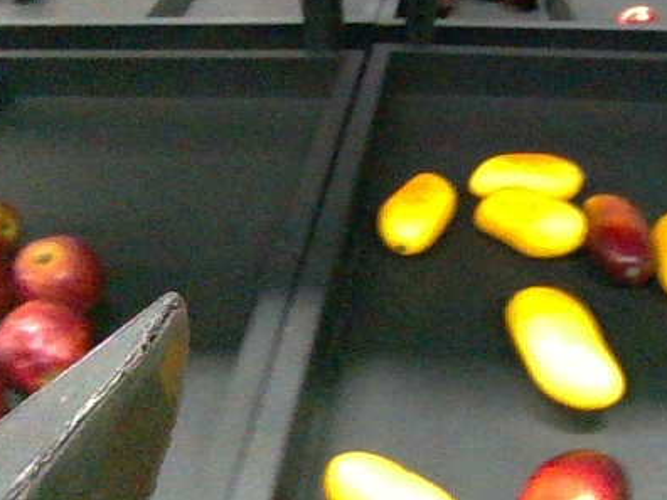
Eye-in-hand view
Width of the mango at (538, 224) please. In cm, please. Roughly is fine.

7 centimetres

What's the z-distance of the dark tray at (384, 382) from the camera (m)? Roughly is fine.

0.57 metres

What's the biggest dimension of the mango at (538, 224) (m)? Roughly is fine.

0.12 metres

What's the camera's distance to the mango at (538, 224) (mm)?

678 millimetres

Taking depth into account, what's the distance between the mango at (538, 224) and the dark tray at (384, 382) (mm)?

224 millimetres

